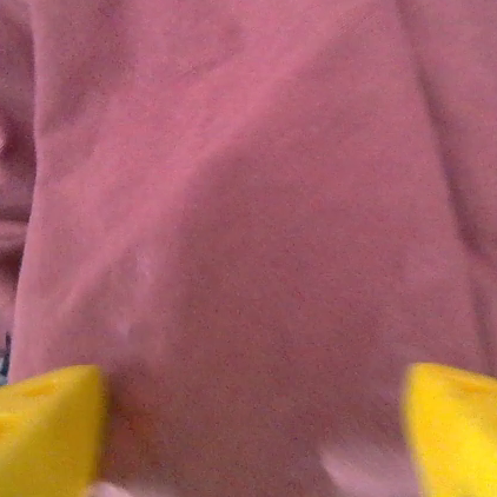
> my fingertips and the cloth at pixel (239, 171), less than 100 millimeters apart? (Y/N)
Y
